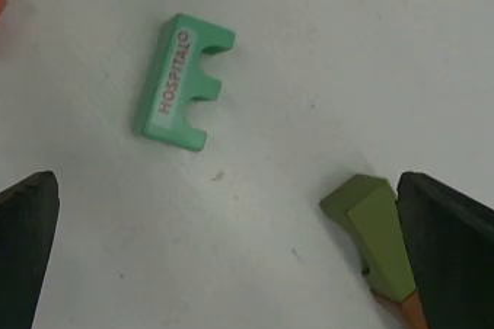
To put the olive block at (381, 232) where the teal block at (184, 80) is, should it go right or left in the photo? Return JSON.
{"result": "left"}
Which direction on screen, down or up, brings the teal block at (184, 80) to the olive block at (381, 232)? Return JSON.
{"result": "down"}
